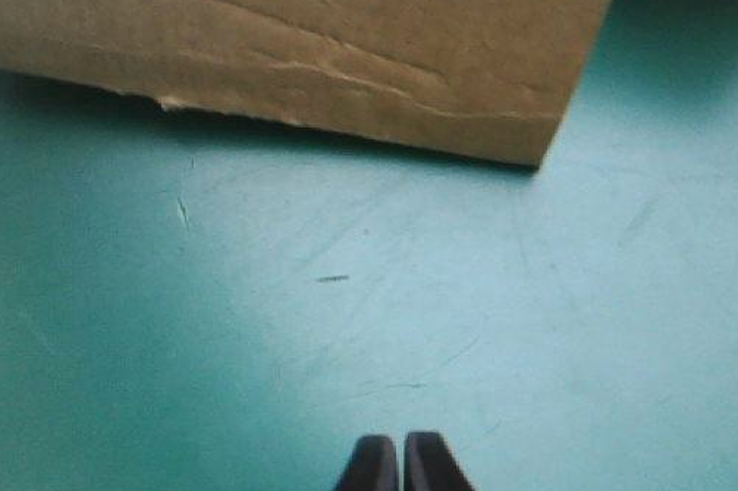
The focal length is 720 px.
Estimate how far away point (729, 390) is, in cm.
21.1
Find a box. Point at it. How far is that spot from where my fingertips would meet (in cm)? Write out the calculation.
Where the fingertips would meet: pixel (404, 487), depth: about 12.0 cm
Box: pixel (300, 47), depth: about 19.8 cm
Forward = object depth - fingertip depth = 19.8 - 12.0 = 7.8 cm
Right of the fingertips: about -2.7 cm
Down from the fingertips: about -10.0 cm
Straight-line distance = sqrt(forward^2 + right^2 + down^2) = sqrt(7.8^2 + (-2.7)^2 + (-10.0)^2) = 13.0 cm
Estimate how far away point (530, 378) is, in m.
0.21
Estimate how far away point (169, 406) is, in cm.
20.3
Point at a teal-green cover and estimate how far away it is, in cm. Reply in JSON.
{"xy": [226, 318], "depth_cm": 21.0}
